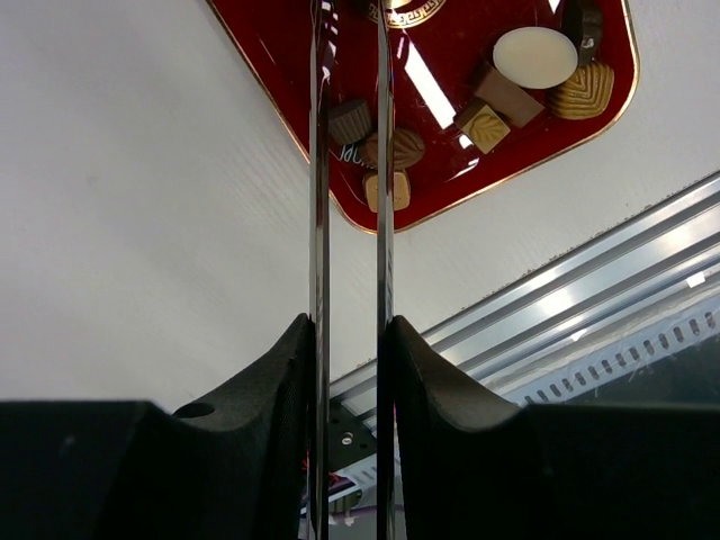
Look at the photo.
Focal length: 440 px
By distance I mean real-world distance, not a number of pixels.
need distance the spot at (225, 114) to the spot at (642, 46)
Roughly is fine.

0.22 metres.

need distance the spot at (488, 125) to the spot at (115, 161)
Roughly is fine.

0.21 metres.

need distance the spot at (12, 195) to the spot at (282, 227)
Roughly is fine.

0.17 metres.

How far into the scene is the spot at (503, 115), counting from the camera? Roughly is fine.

0.23 metres.

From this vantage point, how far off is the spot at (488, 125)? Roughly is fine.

0.23 metres.

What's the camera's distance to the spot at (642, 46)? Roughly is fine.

0.23 metres.

